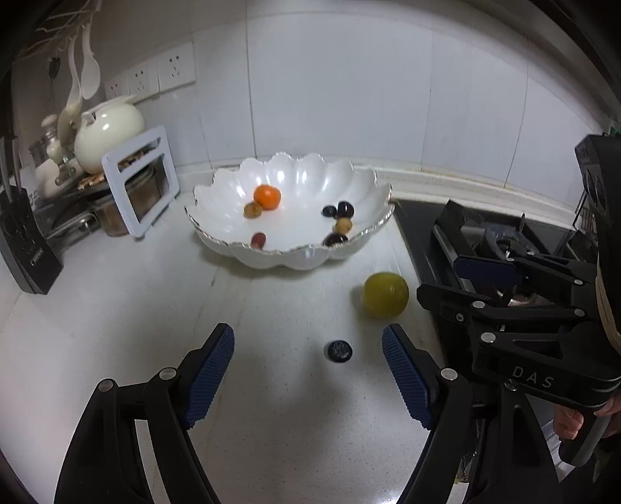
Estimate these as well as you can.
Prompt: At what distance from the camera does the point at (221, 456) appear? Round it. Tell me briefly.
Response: 5 in or so.

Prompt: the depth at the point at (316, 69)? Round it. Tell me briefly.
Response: About 12 in from the camera.

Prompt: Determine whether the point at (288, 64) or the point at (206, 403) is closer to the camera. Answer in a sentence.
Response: That would be the point at (206, 403).

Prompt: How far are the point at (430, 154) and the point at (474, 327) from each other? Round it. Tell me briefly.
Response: Close to 17 in.

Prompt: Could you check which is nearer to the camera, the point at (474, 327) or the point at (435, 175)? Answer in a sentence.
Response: That would be the point at (474, 327).

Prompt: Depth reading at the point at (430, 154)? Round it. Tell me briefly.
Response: Around 16 in.

